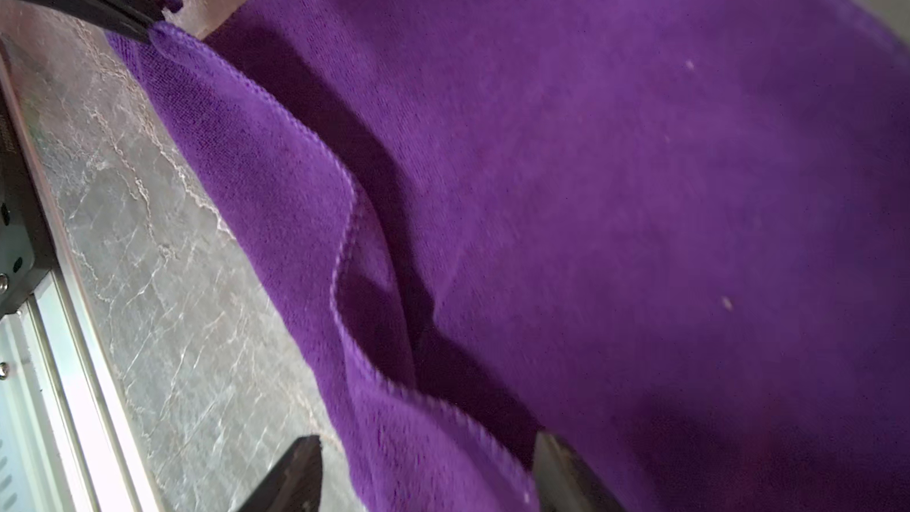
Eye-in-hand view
Is the purple cloth at (593, 183) positioned to the left or right of the gripper in this frame? Tell me briefly.
Answer: Relative to the gripper, the purple cloth at (593, 183) is on the right.
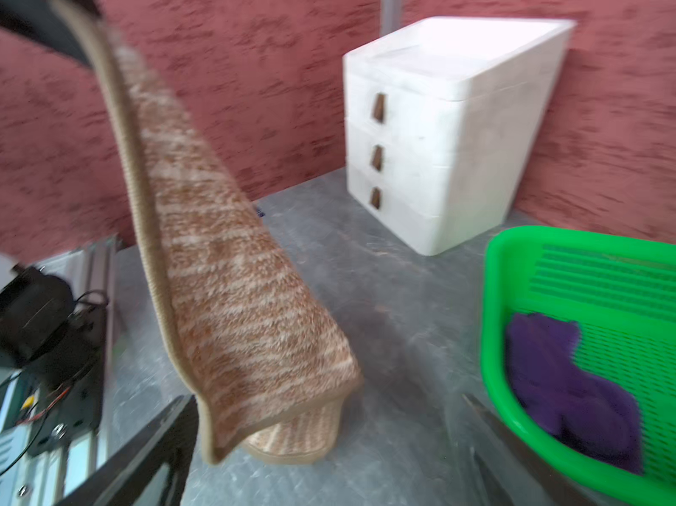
Is the purple cloth at (576, 405) positioned to the left or right of the gripper in this frame? Tell me briefly.
Answer: Relative to the gripper, the purple cloth at (576, 405) is on the right.
